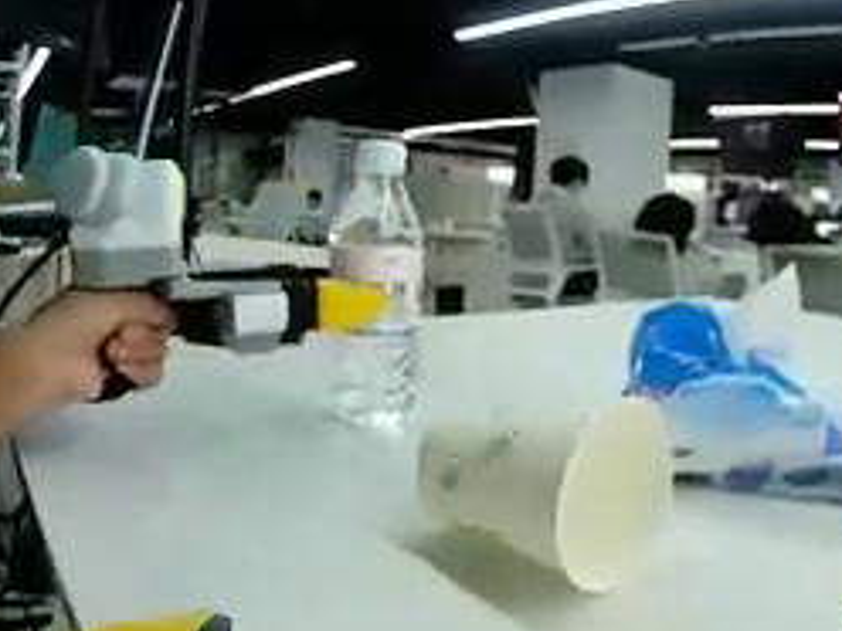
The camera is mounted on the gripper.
If you scatter-plot the objects' pixel coordinates on matplotlib's default y-up axes without inverting them, which of the white paper cup or the bottle at pixel (x=371, y=228) is plotted higher? the white paper cup
Turn this photo 90° to the right: does the bottle at pixel (x=371, y=228) end up above or below the white paper cup? above
After img = np.flipud(img), which side of the white paper cup is the bottle at pixel (x=371, y=228) on, left or right? left
Which of the white paper cup or the bottle at pixel (x=371, y=228) would a ball rolled straight from the camera at constant speed hit first, if aimed at each in turn? the white paper cup
